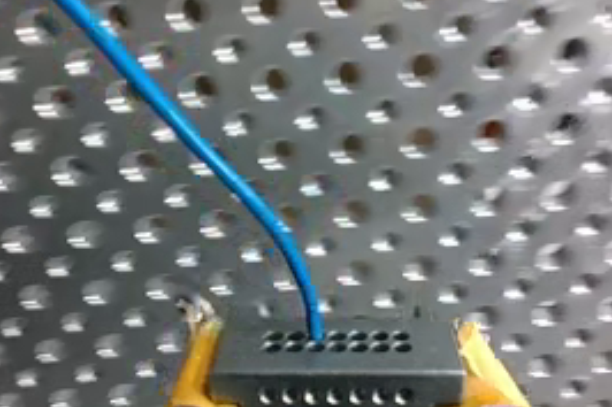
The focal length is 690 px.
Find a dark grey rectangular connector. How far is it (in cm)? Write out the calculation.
Location: (383, 373)
Opposite edges: (215, 369), (461, 369)
Size in pixels = 461 - 215 = 246 px
Real size ≈ 4.1 cm
Distance from the camera = focal length × real size / size in pixels = 690 × 4.1 / 246 = 11.5 cm
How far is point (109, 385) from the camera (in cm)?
23.4
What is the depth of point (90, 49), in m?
0.186
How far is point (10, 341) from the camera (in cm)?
22.6
